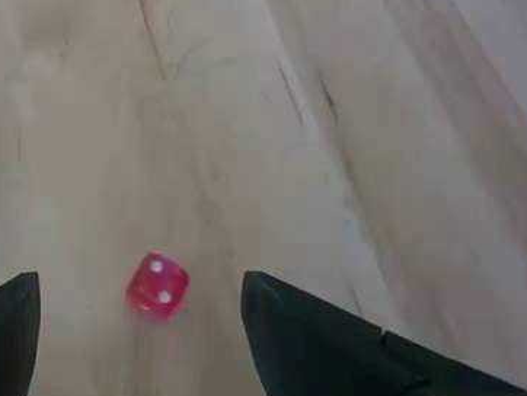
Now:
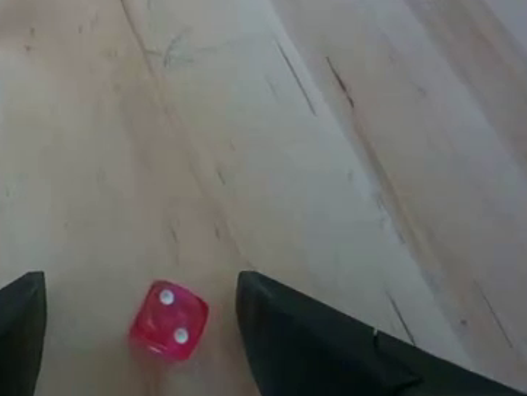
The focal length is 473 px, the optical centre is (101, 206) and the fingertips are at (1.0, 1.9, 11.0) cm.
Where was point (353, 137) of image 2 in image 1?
[333, 145]
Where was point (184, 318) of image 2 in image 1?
[168, 283]
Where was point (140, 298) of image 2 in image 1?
[135, 267]
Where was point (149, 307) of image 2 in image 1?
[141, 274]
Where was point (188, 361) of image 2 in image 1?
[169, 317]
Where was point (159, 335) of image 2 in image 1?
[147, 296]
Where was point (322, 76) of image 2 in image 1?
[312, 90]
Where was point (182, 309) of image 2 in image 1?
[168, 276]
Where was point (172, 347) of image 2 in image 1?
[157, 305]
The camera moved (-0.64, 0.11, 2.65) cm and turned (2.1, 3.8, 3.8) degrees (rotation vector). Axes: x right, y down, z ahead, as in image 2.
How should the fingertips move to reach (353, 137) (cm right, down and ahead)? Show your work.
Same point in image 1: (333, 145)
Lens distortion: small
Corrected for the turn = (333, 145) rotated by (-2.1, -3.8, -3.8) degrees = (291, 150)
Shift in x = 291 − 353 = -62 px
Pixels from centre = 291 − 101 = 190 px
Depth = (focal length × move right − pixels from centre × move ahead) ÷ shift = (473 × (-0.64) − 190 × 2.65) ÷ (-62) = (-302.72 − 503.5) ÷ (-62) = -806.22 ÷ (-62) = 13.0 cm
Right of the camera = (x − centre x) × depth ÷ focal length = (353 − 101) × 13.0 ÷ 473 = 6.9 cm
Down from the camera = (y − centre y) × depth ÷ focal length = (137 − 206) × 13.0 ÷ 473 = -1.9 cm
From the fingertips = (right, down, depth) − fingertips = (6.9, -1.9, 13.0) − (1.0, 1.9, 11.0) = (5.9, -3.8, 2.0) cm
Between the fingers? no
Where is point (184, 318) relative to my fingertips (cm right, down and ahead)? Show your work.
Same point in image 1: (168, 283)
Lens distortion: small
Corrected for the turn = (168, 283) rotated by (-2.1, -3.8, -3.8) degrees = (142, 297)
Shift in x = 142 − 184 = -42 px
Pixels from centre = 142 − 101 = 41 px
Depth = (focal length × move right − pixels from centre × move ahead) ÷ shift = (473 × (-0.64) − 41 × 2.65) ÷ (-42) = (-302.72 − 108.65) ÷ (-42) = -411.37 ÷ (-42) = 9.8 cm
Right of the camera = (x − centre x) × depth ÷ focal length = (184 − 101) × 9.8 ÷ 473 = 1.7 cm
Down from the camera = (y − centre y) × depth ÷ focal length = (318 − 206) × 9.8 ÷ 473 = 2.3 cm
From the fingertips = (right, down, depth) − fingertips = (1.7, 2.3, 9.8) − (1.0, 1.9, 11.0) = (0.7, 0.4, -1.2) cm
Between the fingers? yes
